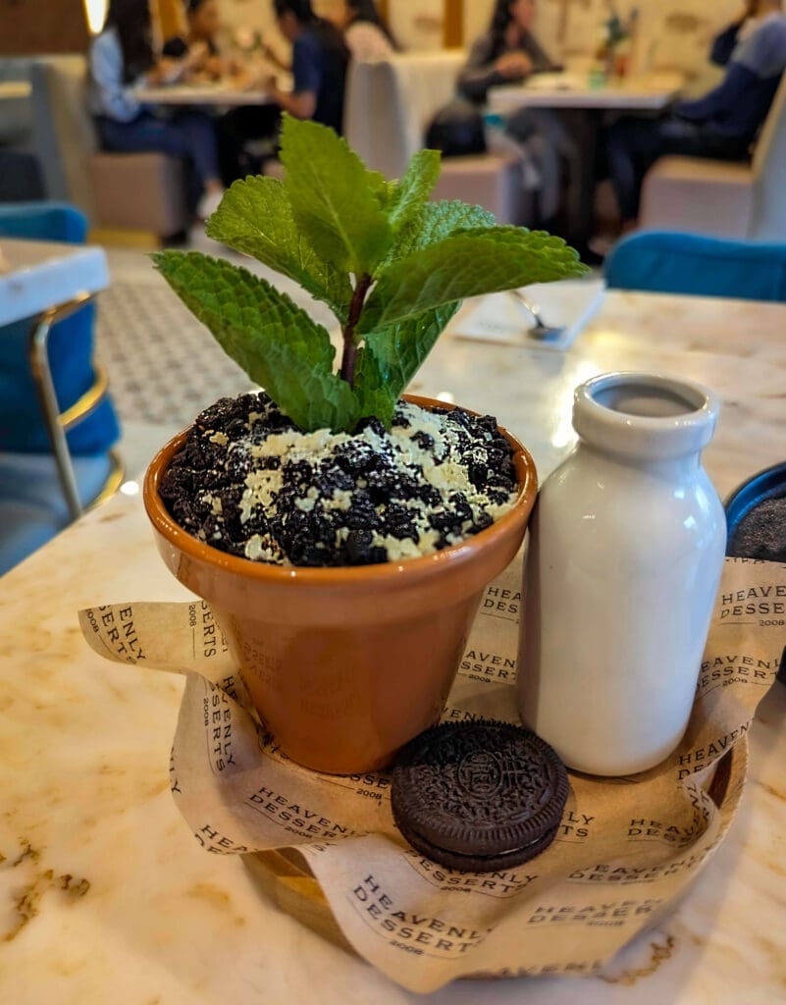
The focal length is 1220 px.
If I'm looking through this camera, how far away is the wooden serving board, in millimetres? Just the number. 300
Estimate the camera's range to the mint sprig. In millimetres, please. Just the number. 317
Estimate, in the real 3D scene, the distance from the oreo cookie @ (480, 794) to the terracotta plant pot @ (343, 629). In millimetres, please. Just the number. 58
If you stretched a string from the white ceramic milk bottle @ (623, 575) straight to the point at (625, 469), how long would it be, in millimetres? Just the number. 27
